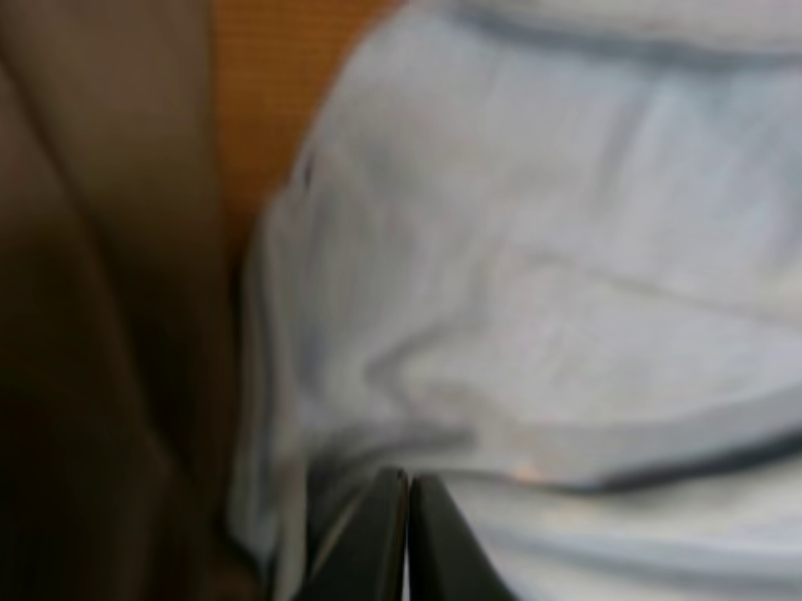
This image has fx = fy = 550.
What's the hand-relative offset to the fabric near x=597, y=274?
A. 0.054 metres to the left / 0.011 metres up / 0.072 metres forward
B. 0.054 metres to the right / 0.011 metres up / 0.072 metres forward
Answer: B
